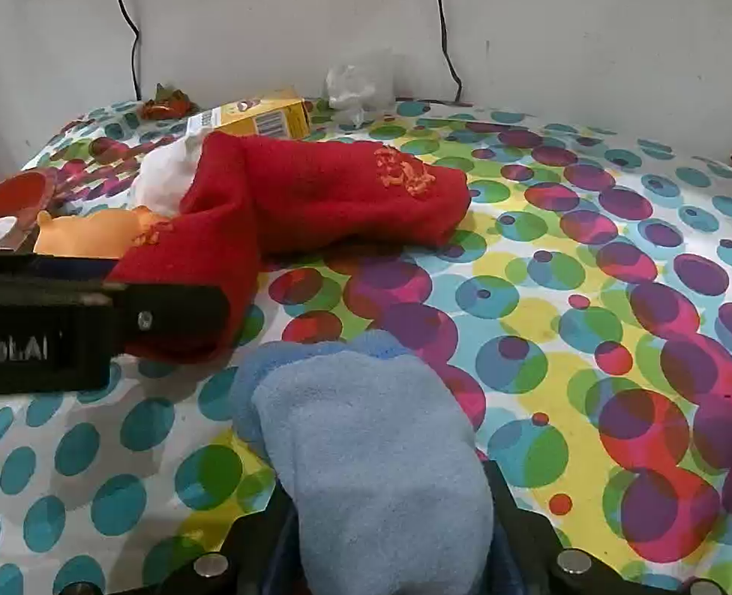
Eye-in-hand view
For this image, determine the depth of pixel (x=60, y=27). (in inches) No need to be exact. 17 in
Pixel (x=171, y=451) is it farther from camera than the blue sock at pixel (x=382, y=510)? Yes
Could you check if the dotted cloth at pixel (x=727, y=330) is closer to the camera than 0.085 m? No
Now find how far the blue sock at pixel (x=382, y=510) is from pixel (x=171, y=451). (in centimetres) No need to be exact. 10 cm
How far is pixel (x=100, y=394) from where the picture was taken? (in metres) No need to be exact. 0.17 m
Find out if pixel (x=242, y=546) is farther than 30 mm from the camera Yes
